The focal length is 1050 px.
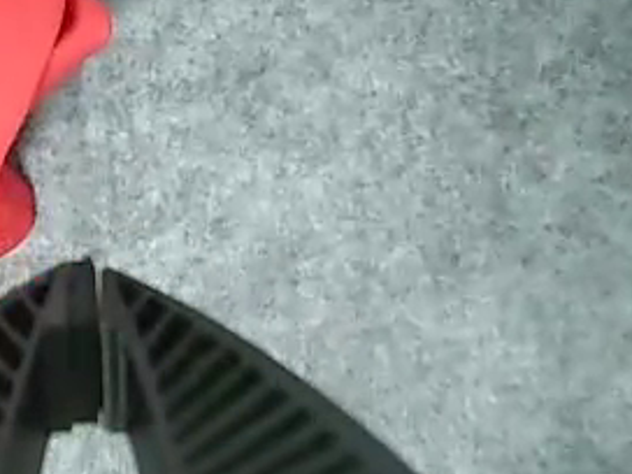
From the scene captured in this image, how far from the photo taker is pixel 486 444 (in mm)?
254

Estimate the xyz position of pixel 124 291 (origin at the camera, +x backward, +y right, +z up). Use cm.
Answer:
(-12.4, -2.2, -0.7)

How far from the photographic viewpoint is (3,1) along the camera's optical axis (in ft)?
0.573

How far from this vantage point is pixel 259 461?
9.9 cm

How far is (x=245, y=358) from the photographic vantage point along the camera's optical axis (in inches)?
4.43

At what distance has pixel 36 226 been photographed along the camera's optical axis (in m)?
0.225

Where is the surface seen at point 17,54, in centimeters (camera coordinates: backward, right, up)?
(-17.8, -5.2, 3.1)

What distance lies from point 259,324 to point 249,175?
0.034m

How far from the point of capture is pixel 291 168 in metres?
0.226

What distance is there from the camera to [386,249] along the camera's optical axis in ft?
0.768

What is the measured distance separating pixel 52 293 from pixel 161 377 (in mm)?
20

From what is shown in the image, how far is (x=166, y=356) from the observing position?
0.113 metres

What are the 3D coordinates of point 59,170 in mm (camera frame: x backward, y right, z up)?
(-223, -55, 14)

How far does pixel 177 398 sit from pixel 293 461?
1.4cm

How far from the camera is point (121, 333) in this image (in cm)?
11.6

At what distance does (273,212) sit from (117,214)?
0.110 ft

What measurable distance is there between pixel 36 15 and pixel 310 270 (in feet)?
0.282
